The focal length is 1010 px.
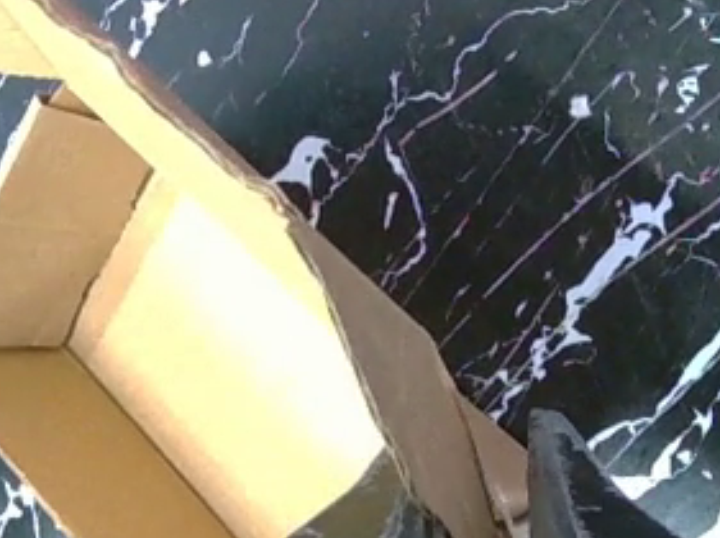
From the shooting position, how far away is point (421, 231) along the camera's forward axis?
0.964ft

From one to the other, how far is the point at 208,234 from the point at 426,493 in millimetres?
233

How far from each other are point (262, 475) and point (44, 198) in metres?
0.107

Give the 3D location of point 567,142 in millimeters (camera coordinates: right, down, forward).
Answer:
(57, -35, 270)

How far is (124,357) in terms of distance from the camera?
0.350 metres

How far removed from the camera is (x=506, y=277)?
0.278 m

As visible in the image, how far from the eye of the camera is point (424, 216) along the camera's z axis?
29.4 cm

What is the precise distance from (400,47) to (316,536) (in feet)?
0.743

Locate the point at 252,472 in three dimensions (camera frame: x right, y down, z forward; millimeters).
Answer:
(-33, 64, 321)

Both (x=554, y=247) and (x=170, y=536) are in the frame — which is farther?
(x=170, y=536)

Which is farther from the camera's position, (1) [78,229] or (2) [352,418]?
(1) [78,229]

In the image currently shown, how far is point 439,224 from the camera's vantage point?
0.954ft

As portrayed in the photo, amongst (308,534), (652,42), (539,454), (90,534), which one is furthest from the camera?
(90,534)

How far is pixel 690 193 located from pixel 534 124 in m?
0.049

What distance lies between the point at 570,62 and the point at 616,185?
3.7 centimetres

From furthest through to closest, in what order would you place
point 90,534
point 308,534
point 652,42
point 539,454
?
point 90,534 > point 652,42 > point 539,454 > point 308,534

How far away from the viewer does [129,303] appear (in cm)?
34.9

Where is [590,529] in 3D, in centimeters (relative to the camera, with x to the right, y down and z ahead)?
(2.2, 2.5, 9.4)

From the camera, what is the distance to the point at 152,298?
1.128 ft

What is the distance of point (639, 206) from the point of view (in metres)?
0.258

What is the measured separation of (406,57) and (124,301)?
0.419ft

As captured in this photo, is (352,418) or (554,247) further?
(352,418)

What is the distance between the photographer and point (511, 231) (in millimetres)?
278
